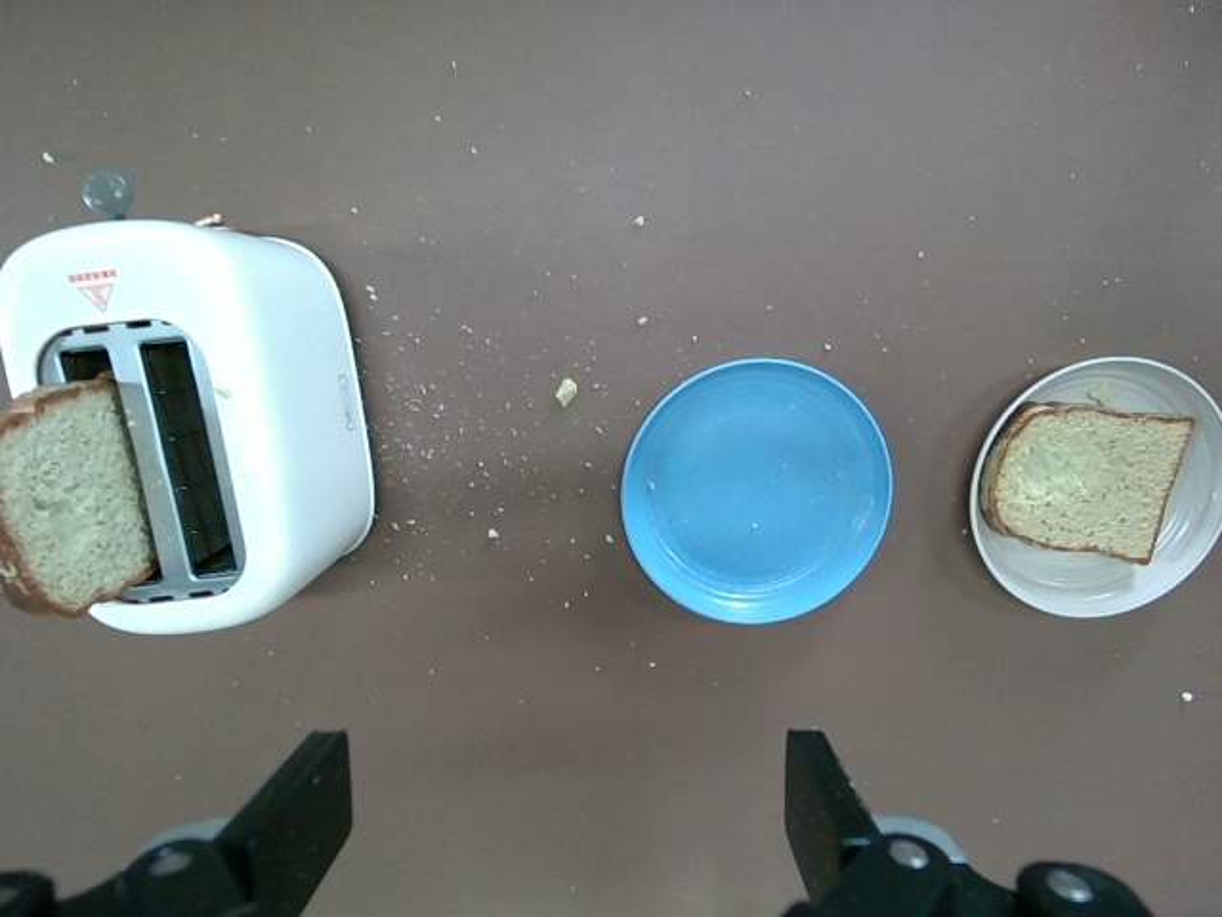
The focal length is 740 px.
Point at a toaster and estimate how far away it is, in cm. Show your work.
Pixel: (218, 325)
Edge pixels: (150, 221), (231, 626)
Apparent size = sqrt((231 - 150)**2 + (626 - 221)**2) = 413 px
True size ~ 21.4 cm
Distance from the camera = focal length * true size / apparent size = 740 * 21.4 / 413 = 38.3 cm
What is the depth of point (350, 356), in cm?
51.5
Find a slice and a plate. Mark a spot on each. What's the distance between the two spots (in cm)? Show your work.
Slice: at (1079, 476), depth ~ 54.3 cm
Plate: at (757, 472), depth ~ 55.0 cm
Difference in the image plane ~ 23.8 cm
Depth difference = 55.0 - 54.3 = 0.7 cm
Total distance = sqrt(difference in the image plane**2 + depth difference**2) = sqrt(23.8**2 + 0.7**2) = 23.8 cm
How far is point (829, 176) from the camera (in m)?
0.517
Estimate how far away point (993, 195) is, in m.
0.522
